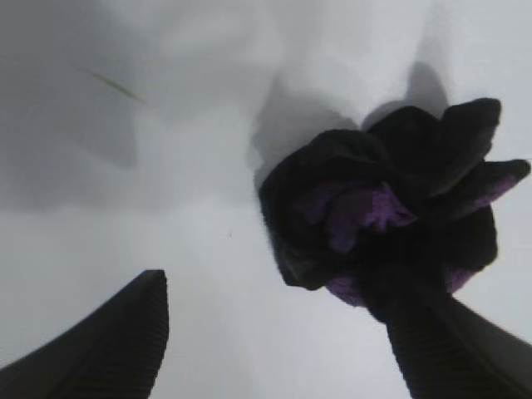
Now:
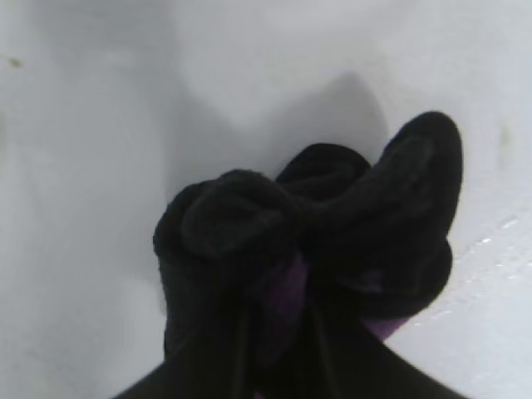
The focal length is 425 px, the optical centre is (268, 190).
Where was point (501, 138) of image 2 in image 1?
out of view
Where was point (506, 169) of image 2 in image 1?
out of view
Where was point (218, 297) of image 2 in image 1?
on the gripper
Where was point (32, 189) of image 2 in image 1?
out of view
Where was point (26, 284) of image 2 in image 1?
out of view
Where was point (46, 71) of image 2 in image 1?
out of view
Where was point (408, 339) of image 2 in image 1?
out of view
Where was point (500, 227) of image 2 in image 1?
out of view
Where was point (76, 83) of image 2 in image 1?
out of view
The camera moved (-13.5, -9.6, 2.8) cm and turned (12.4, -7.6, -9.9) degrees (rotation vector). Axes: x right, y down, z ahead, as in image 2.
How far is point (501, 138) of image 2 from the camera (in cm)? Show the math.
In image 1: out of view, so can't triangulate
Depth by eye ≈ 14.3 cm
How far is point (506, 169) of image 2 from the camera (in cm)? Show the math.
In image 1: out of view, so can't triangulate
Depth by eye ≈ 14.4 cm
